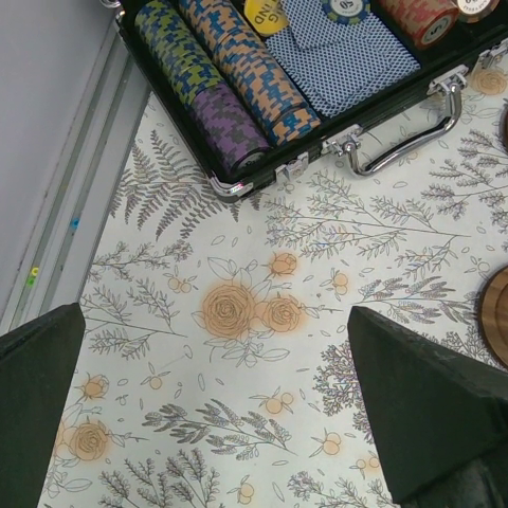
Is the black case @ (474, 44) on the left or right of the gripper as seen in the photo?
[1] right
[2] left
[1]
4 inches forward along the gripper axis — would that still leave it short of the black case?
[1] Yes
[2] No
[1]
